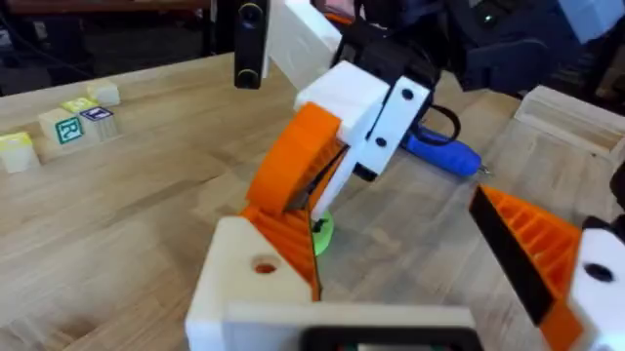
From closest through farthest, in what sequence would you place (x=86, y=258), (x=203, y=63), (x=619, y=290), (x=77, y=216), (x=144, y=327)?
(x=619, y=290), (x=144, y=327), (x=86, y=258), (x=77, y=216), (x=203, y=63)

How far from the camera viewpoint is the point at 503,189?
1.721 feet

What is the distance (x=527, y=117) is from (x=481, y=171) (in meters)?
0.28

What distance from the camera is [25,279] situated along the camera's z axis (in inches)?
11.45

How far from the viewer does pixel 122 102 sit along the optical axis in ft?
1.74

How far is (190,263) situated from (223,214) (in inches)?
2.79

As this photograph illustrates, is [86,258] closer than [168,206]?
Yes

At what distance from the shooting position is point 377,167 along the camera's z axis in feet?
0.83

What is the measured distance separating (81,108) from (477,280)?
50.7 centimetres

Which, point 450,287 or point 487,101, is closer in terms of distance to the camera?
point 450,287

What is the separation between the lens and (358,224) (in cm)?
41.2

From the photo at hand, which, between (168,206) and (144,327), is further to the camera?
(168,206)

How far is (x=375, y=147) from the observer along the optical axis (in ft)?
0.79

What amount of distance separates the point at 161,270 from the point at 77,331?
7.5 centimetres

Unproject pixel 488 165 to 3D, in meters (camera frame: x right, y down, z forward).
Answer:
(0.289, -0.022, 0.575)

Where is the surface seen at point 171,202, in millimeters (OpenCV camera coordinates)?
(-151, 25, 388)

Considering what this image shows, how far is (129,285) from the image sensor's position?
30.3 centimetres

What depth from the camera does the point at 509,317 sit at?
0.34 m

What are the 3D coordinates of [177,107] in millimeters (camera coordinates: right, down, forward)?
(-204, -110, 547)

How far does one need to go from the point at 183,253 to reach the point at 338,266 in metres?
0.15

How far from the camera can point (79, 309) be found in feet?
0.92

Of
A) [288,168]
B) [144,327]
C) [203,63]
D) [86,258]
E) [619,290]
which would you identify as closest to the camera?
[619,290]

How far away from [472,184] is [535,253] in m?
0.42
